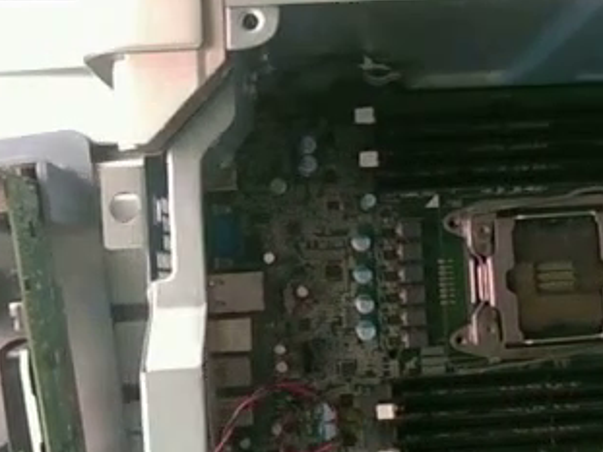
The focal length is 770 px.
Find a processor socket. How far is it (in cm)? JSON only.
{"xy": [557, 276], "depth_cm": 36.0}
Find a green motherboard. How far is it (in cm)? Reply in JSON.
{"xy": [419, 251], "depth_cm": 35.7}
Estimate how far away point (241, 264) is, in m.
0.355
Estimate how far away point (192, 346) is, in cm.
21.4
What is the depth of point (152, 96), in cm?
21.4
